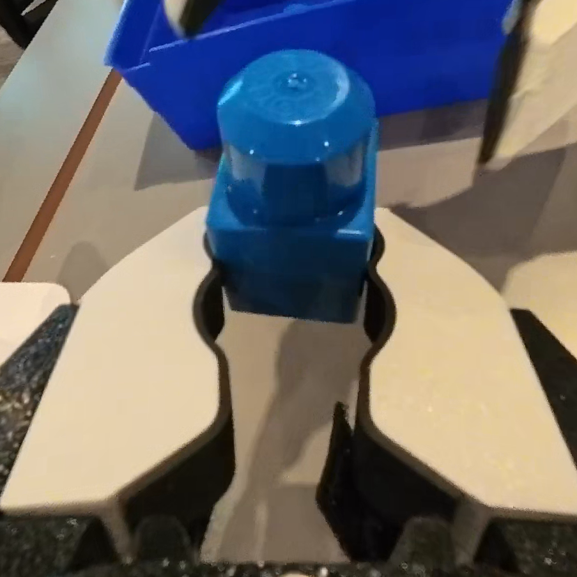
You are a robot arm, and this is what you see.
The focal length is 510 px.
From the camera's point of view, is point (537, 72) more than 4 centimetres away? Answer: yes
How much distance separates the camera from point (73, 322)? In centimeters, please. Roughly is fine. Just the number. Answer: 9
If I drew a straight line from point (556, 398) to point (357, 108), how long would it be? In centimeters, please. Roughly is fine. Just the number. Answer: 5
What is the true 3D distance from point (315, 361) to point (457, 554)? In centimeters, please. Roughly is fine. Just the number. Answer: 23
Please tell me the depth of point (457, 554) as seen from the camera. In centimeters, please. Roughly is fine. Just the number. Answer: 6
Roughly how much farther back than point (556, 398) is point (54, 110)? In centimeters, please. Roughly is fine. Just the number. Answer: 44
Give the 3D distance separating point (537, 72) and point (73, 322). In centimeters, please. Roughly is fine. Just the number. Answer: 9
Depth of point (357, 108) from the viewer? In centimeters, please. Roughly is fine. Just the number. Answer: 8
